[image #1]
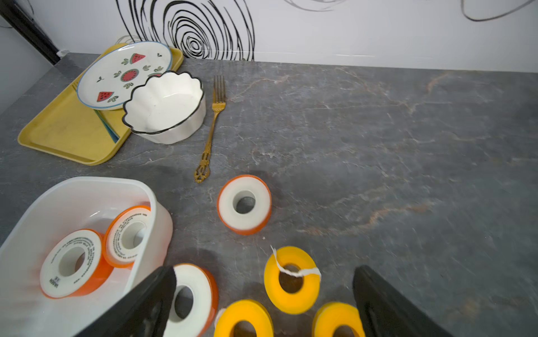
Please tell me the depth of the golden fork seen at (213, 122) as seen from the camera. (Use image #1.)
About 33.8 centimetres.
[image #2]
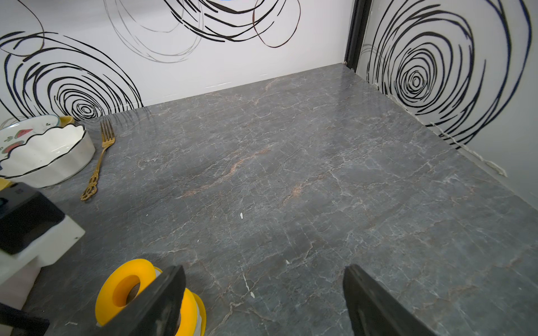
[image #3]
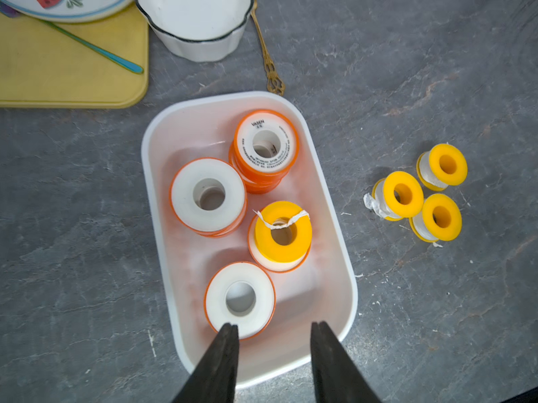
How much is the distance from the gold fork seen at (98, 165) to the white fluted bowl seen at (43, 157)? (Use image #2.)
About 14.4 centimetres.
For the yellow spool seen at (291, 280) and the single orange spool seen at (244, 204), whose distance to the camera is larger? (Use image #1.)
The single orange spool.
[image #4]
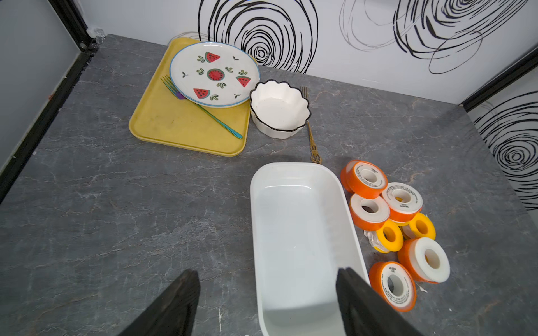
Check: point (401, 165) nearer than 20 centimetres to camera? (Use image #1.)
Nope.
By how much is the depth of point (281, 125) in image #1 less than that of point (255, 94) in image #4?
10.0 centimetres.
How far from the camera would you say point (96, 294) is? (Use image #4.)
About 25.4 centimetres.
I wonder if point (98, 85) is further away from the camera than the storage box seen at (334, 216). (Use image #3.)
Yep.
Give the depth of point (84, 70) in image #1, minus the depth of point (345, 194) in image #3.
16.8 centimetres.
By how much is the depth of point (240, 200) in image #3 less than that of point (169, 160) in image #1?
9.2 centimetres.
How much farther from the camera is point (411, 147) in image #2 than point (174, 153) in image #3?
4.5 centimetres.
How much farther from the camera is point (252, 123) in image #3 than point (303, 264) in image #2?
3.4 centimetres.
